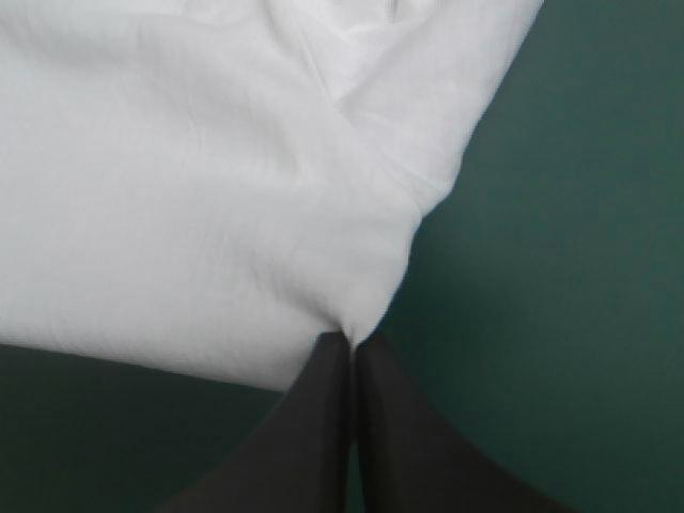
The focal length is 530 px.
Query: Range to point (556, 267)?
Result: I'd say 8.0 inches.
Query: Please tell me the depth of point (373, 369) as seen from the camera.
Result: 3.9 inches.
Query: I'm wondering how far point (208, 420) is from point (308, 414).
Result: ~6.0 inches
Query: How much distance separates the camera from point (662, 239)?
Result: That's 7.9 inches.
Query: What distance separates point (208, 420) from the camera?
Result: Looks like 8.6 inches.
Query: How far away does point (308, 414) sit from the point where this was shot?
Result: Maybe 3.3 inches.
